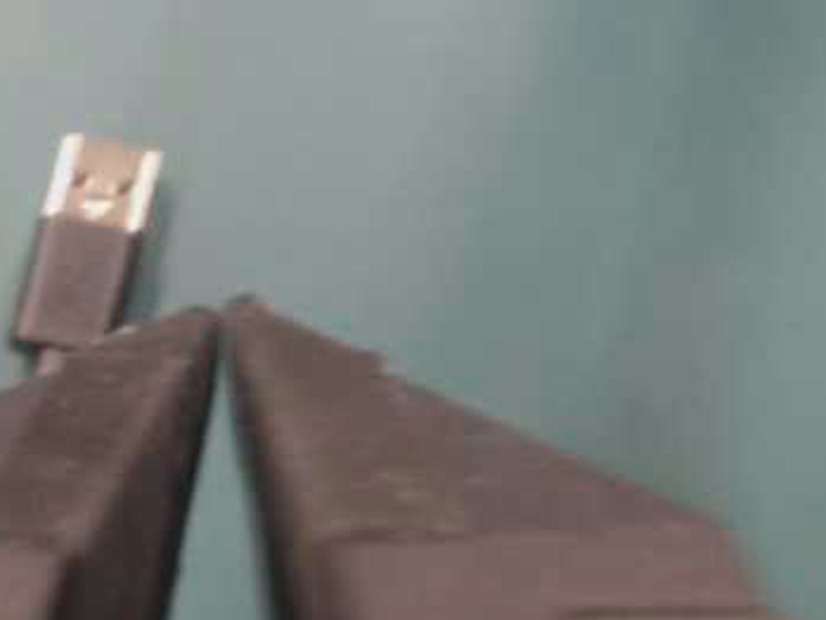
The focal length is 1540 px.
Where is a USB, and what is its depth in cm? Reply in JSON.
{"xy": [88, 242], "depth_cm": 19.9}
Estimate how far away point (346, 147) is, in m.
0.210
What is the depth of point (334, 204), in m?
0.205
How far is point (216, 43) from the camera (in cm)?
21.9
